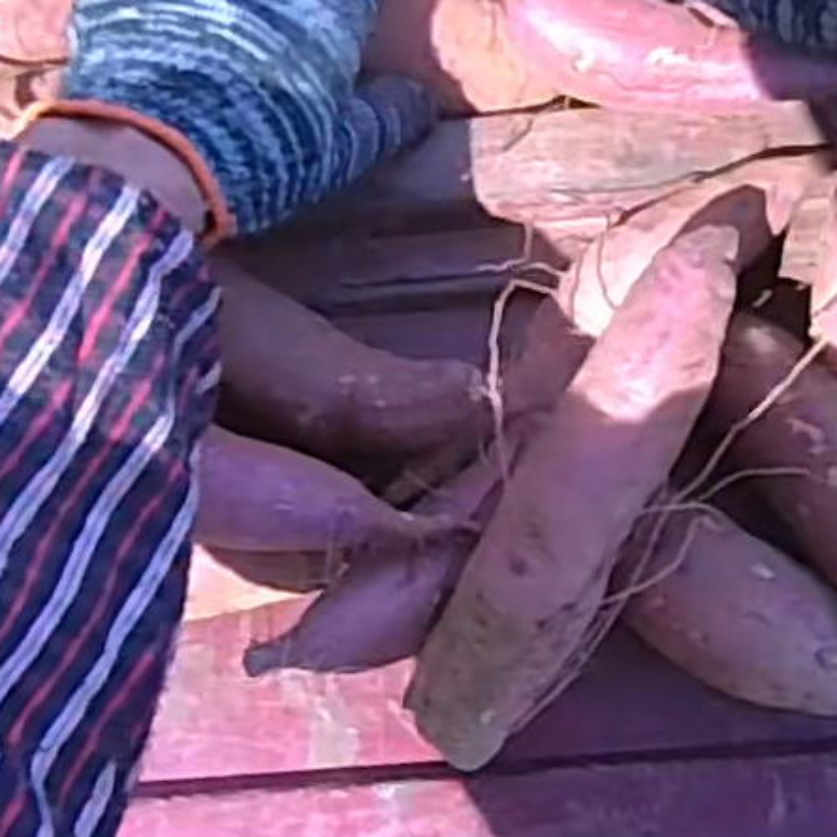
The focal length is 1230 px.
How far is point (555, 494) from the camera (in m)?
0.359
